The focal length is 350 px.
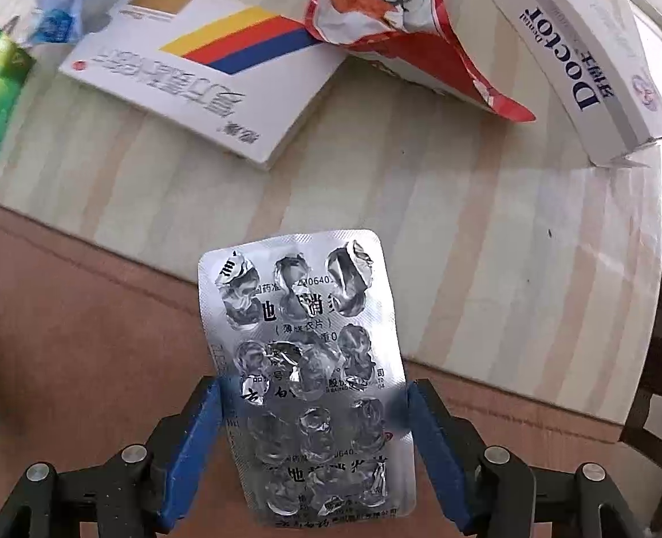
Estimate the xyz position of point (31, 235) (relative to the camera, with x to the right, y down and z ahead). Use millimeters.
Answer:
(-148, -20, 129)

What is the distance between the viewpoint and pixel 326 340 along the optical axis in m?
0.11

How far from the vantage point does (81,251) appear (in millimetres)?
130

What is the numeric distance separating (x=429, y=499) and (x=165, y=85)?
0.710 ft

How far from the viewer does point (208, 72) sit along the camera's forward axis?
13.3 centimetres

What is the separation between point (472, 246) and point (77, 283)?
171mm

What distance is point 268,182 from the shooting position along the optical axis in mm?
134

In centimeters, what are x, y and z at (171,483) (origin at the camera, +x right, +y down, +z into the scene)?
(-3.4, 4.6, 6.1)

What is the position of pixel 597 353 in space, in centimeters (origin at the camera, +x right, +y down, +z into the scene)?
(13.5, 3.9, 13.8)

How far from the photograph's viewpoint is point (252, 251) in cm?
11.2

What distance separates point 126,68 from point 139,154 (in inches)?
2.02

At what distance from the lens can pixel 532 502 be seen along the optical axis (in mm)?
53

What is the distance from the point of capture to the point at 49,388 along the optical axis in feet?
0.41

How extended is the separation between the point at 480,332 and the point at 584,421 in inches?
3.44

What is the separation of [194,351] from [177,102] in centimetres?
10.6

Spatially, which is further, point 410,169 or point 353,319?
point 410,169

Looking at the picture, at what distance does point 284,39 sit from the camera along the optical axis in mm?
135

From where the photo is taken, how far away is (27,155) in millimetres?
132

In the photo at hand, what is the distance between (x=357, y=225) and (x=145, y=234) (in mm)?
85

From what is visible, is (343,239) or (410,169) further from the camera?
(410,169)

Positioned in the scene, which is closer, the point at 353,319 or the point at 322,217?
the point at 353,319
